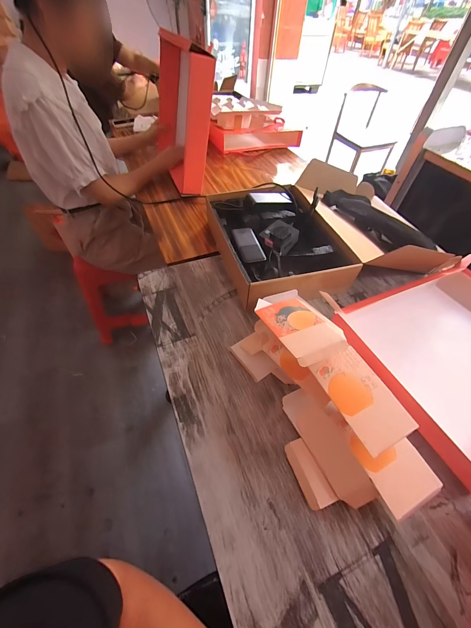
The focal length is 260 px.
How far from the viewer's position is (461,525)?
354 mm

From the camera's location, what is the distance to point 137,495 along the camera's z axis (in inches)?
38.29

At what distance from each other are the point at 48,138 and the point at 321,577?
3.383 ft

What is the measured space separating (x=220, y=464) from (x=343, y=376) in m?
0.220

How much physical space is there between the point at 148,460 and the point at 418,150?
63.37 inches

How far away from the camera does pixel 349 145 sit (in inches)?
92.72

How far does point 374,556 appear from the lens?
1.082 feet

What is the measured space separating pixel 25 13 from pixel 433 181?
6.484 ft

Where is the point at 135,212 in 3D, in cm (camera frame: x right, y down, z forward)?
(-40.4, -41.1, 107.0)

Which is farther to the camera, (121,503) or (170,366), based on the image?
(121,503)

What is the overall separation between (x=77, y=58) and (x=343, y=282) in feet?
2.870

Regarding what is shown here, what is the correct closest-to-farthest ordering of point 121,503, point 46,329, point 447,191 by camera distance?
point 121,503 → point 46,329 → point 447,191

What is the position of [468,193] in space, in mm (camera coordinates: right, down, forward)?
(1258, -652, 1427)

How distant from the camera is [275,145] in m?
1.156

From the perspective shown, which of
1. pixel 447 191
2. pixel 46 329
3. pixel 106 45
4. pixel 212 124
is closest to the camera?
pixel 106 45

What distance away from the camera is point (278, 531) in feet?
1.116

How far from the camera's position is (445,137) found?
0.967 metres

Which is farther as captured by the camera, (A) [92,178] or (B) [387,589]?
(A) [92,178]

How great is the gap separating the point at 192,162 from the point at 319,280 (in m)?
0.550

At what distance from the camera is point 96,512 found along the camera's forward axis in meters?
0.926

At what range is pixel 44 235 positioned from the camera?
1.687 meters

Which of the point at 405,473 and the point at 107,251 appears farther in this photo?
the point at 107,251

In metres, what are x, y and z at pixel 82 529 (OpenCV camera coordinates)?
(-0.515, 0.728, 0.890)
